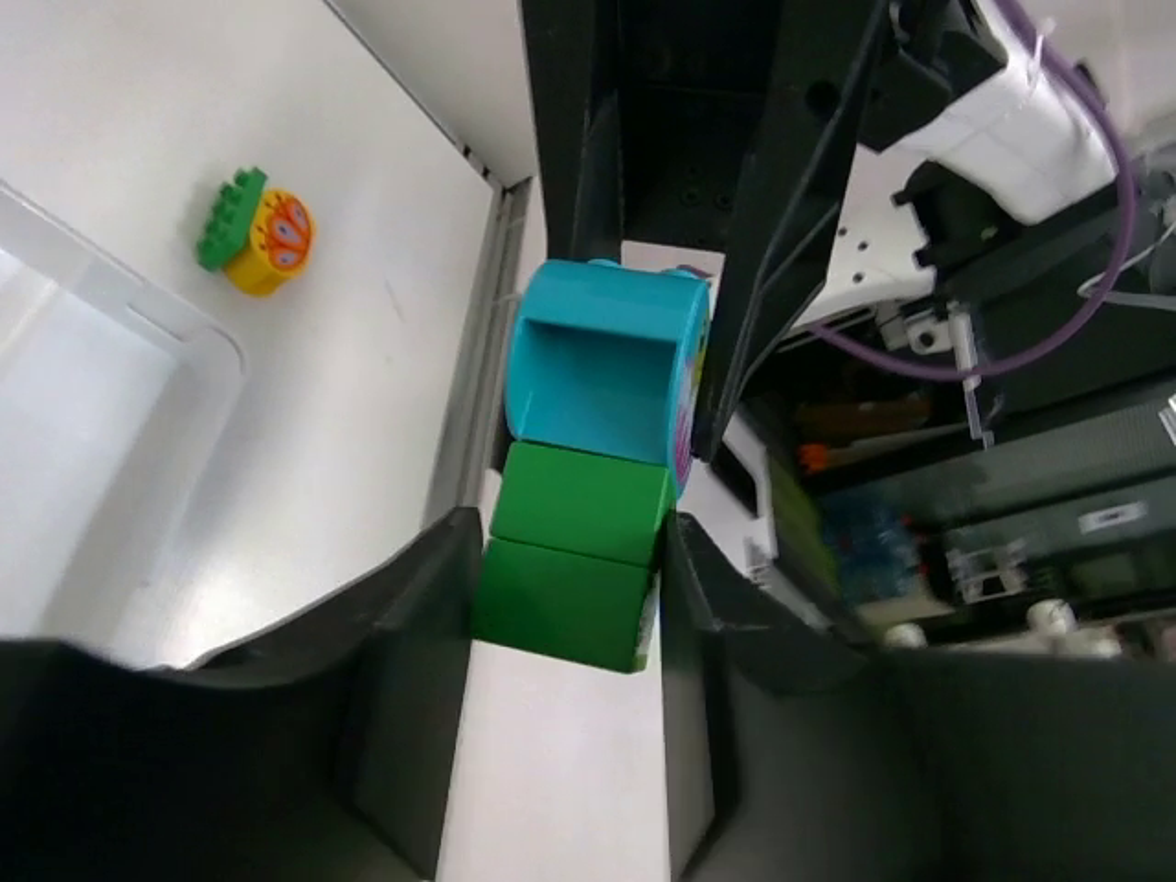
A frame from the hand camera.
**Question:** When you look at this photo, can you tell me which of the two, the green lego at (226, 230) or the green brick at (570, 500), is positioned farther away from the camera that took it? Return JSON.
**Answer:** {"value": "green lego"}

